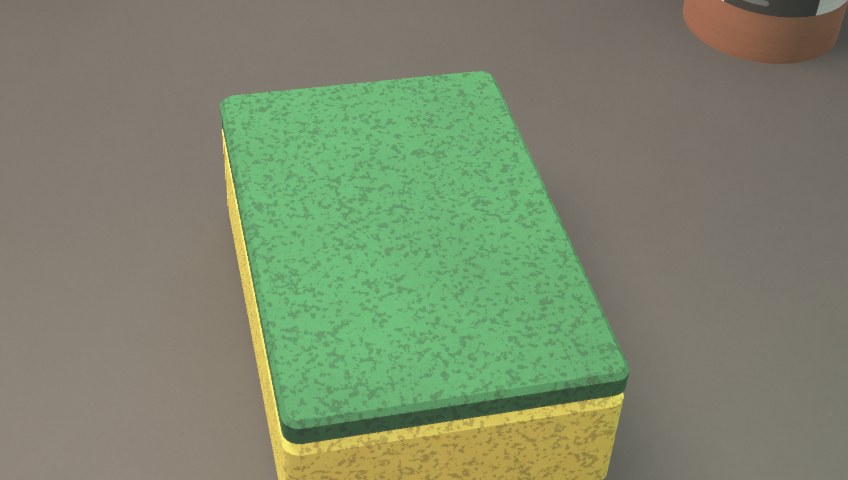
| the sponge located at column 414, row 288 distance from lens | 24.0 cm |
| range the sponge located at column 414, row 288 to point column 160, row 13 | 16.0 cm |
| depth of point column 332, row 79 | 34.3 cm |
| distant one of point column 323, row 157, point column 799, row 8 | Point column 799, row 8 |
| point column 326, row 94 camera distance | 28.4 cm |
| 3D dist point column 332, row 79 to point column 799, row 8 | 12.6 cm |
| distant one of point column 382, row 331, point column 160, row 13 | Point column 160, row 13 |
